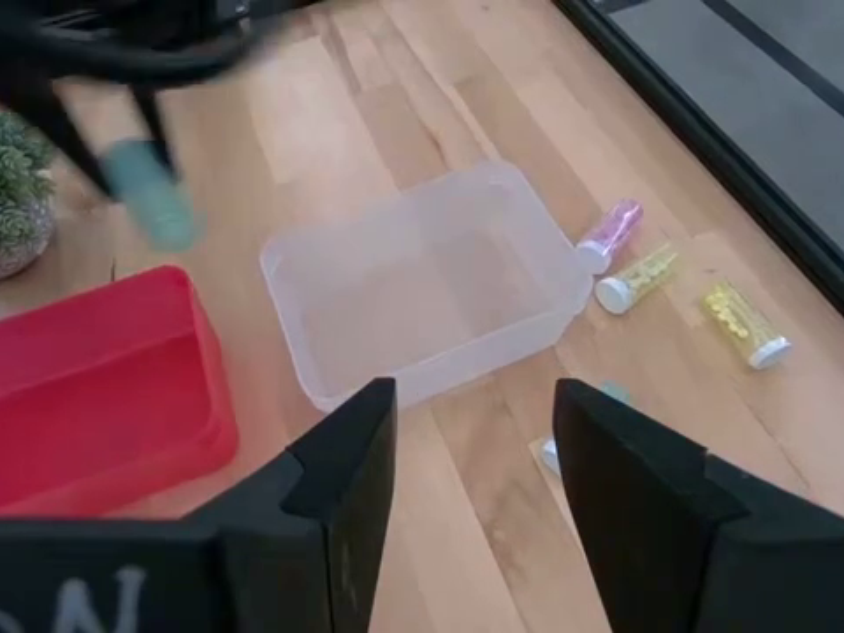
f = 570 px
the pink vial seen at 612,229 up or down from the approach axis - Down
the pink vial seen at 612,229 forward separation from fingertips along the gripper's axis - 0.317 metres
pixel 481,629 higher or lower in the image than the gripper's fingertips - Lower
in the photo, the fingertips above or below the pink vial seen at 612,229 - Below
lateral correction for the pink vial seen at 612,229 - Right
